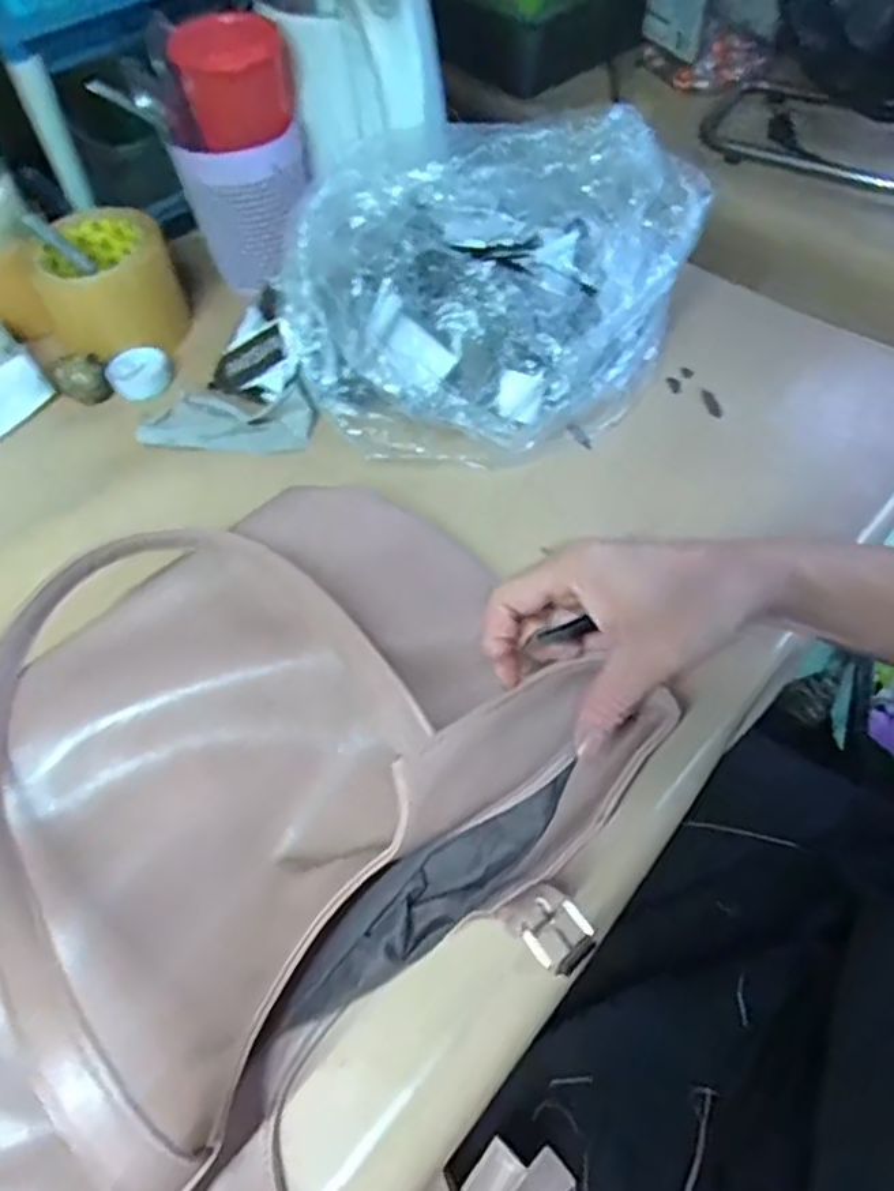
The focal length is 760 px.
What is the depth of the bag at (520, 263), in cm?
51.4
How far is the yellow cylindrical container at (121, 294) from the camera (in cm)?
58.6
